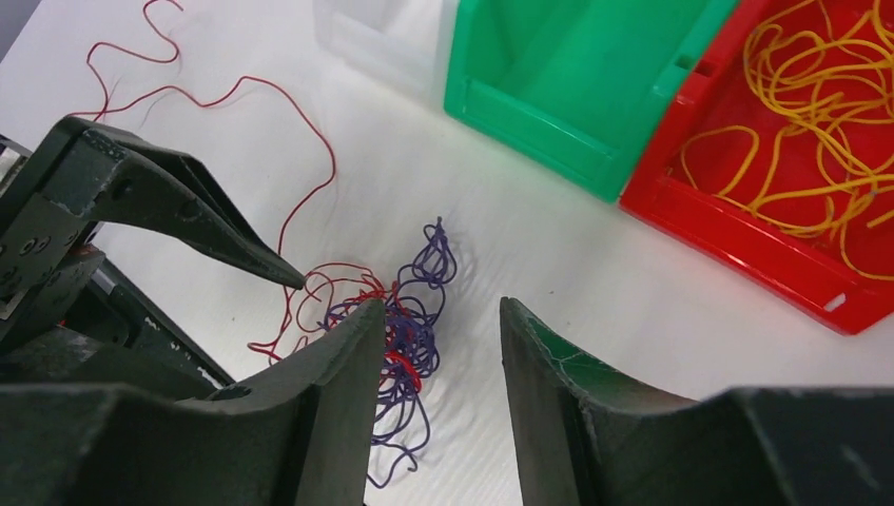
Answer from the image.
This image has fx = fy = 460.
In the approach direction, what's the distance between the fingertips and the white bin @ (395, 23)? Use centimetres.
Roughly 27.3 centimeters ahead of the tips.
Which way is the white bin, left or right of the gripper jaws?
For the white bin, it's left.
